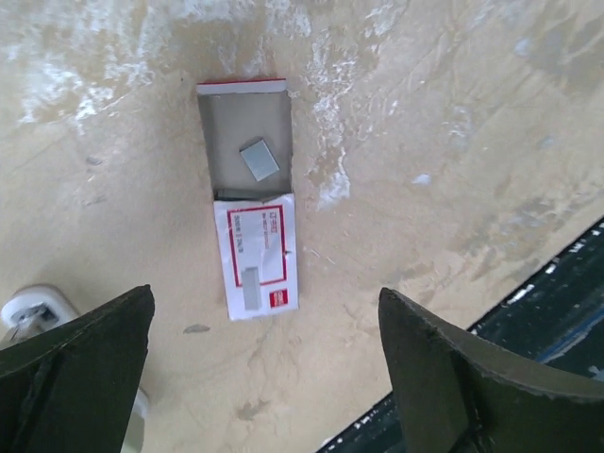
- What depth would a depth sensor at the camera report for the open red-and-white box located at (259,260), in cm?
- It's about 20.3 cm away.
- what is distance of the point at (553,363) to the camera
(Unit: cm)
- 28.8 cm from the camera.
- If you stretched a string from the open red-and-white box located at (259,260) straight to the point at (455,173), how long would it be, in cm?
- They're about 11.3 cm apart.
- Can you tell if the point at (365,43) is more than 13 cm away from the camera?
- yes
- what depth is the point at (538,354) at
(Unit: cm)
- Roughly 28.8 cm.
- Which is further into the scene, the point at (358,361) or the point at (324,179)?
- My answer is the point at (358,361).
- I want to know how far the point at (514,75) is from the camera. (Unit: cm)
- The camera is 20.0 cm from the point at (514,75).
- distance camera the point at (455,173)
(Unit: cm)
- 21.8 cm or so.
